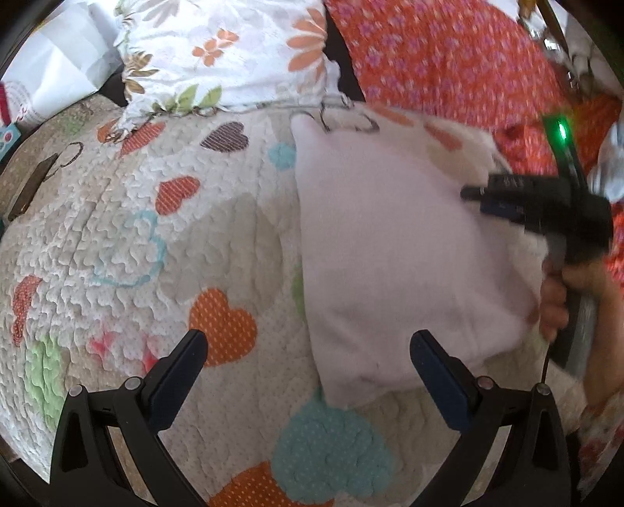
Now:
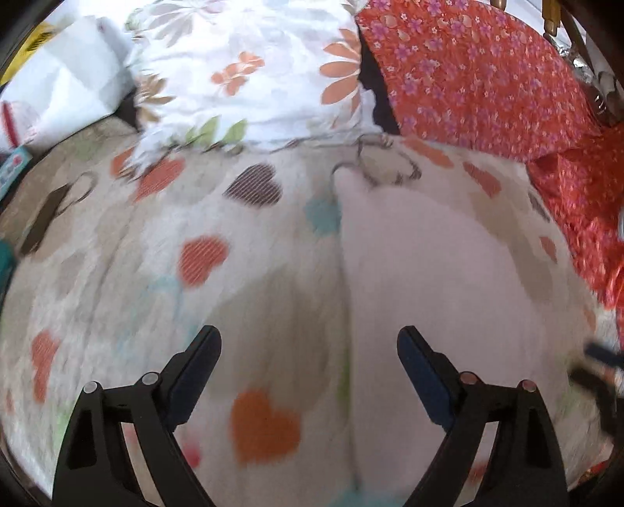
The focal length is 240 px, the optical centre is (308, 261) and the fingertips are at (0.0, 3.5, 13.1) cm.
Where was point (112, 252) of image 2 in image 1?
[96, 199]
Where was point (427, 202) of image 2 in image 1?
[383, 151]
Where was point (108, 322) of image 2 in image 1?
[88, 254]
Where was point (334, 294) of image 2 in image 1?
[290, 211]
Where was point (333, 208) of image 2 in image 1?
[293, 149]
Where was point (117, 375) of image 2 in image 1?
[92, 296]
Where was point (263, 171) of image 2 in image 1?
[234, 127]
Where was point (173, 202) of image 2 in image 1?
[153, 154]
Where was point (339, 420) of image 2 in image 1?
[295, 319]
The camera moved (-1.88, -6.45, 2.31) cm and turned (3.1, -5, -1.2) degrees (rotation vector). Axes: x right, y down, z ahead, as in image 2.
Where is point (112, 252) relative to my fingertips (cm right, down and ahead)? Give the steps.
In image 1: (96, 199)
Lens distortion: too large to triangulate
Depth ≈ 21.9 cm
Right of the camera ≈ -23.8 cm
Down from the camera ≈ -1.0 cm
Offset = (right, down, depth) - fingertips = (-23.8, -1.0, 21.9) - (0.0, 3.5, 13.1) = (-23.8, -4.5, 8.8) cm
Between the fingers? no
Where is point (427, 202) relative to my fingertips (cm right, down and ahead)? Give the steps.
In image 1: (383, 151)
Lens distortion: too large to triangulate
Depth ≈ 24.8 cm
Right of the camera ≈ 13.7 cm
Down from the camera ≈ -6.8 cm
Offset = (right, down, depth) - fingertips = (13.7, -6.8, 24.8) - (0.0, 3.5, 13.1) = (13.7, -10.3, 11.7) cm
Between the fingers? no
